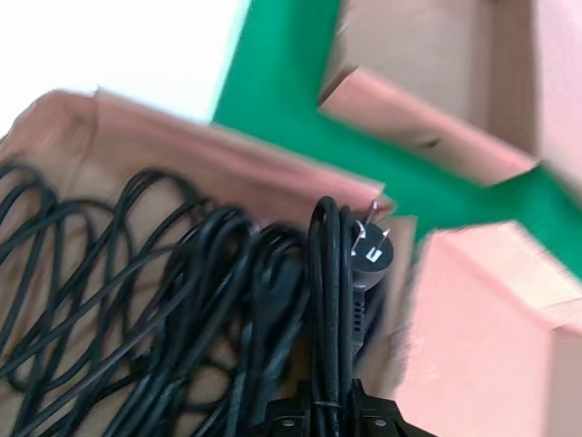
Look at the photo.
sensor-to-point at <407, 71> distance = 15.1 in
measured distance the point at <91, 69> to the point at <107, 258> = 4.9 in
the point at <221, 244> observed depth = 9.6 in
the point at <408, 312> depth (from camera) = 10.6 in
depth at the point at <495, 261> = 12.1 in
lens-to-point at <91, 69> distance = 11.3 in
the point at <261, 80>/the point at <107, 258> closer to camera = the point at <107, 258>
